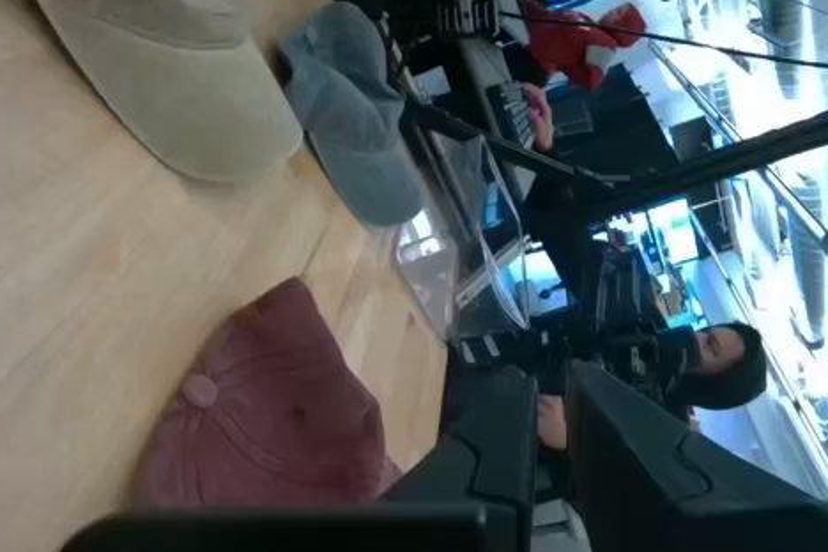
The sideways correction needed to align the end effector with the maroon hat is 136 mm to the left.
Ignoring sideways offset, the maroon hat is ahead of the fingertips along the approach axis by 174 mm.
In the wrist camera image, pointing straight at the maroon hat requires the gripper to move down.
